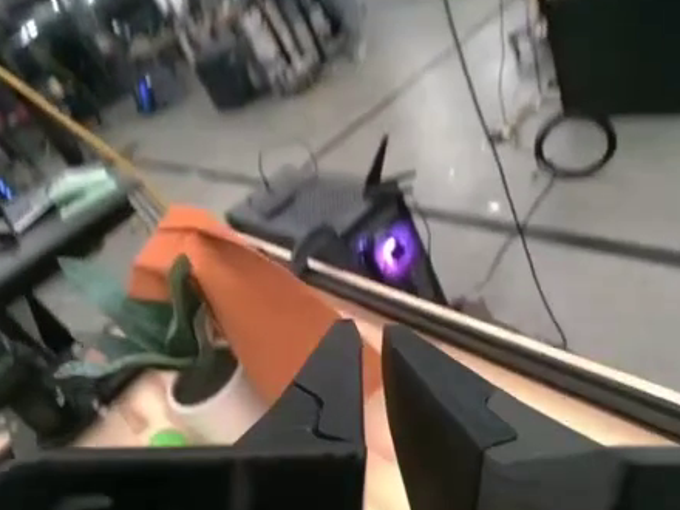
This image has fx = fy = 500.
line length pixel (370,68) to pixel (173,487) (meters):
4.17
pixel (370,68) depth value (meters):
3.94
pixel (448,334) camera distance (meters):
0.52
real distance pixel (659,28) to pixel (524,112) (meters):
0.70
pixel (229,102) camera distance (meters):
4.46
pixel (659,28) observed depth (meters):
1.91
